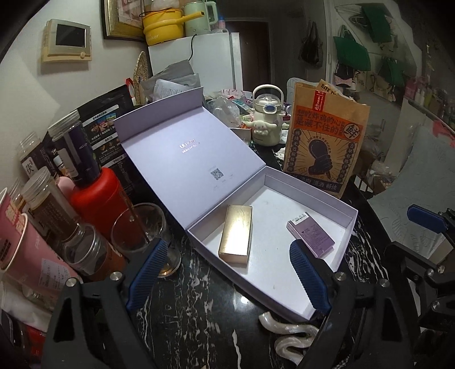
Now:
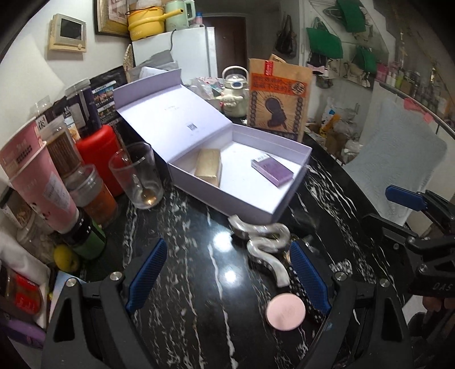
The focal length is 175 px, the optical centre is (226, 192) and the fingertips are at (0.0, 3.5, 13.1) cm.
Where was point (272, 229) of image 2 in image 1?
[304, 329]
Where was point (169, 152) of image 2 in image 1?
[188, 214]
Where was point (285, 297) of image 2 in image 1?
out of view
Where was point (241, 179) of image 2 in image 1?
[275, 248]
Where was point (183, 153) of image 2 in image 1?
[205, 215]
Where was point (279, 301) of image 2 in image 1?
out of view
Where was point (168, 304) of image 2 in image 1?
out of view
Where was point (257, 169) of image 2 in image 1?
[294, 235]
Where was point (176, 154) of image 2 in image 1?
[195, 217]
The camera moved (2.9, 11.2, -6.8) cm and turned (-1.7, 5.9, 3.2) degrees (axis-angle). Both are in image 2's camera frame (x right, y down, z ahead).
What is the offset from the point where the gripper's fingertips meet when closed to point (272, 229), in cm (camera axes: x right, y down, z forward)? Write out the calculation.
Match in image 1: (304, 329)
Lens distortion: too large to triangulate
Estimated depth: about 23.4 cm
Right of the camera: about 6.3 cm
Down from the camera: about 5.2 cm
From the fingertips = (right, down, depth) - fingertips = (6.3, 5.2, 23.4) - (0.0, 3.5, 13.1) = (6.3, 1.7, 10.3) cm
Between the fingers? no
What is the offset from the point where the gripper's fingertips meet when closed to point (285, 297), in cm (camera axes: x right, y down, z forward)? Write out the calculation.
Match in image 1: out of view, so can't triangulate
Estimated depth: about 18.0 cm
Right of the camera: about 7.3 cm
Down from the camera: about 13.1 cm
From the fingertips = (right, down, depth) - fingertips = (7.3, 13.1, 18.0) - (0.0, 3.5, 13.1) = (7.3, 9.6, 4.9) cm
Between the fingers? no
